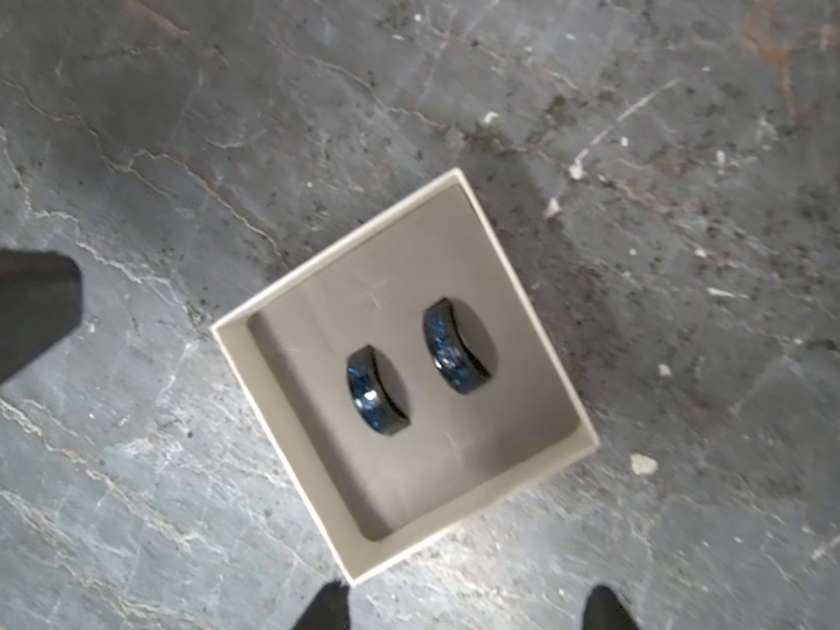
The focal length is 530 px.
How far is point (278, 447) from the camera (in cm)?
15.4
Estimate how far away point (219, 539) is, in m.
0.168
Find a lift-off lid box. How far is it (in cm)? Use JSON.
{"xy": [295, 441], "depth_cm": 15.9}
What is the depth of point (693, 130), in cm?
14.9
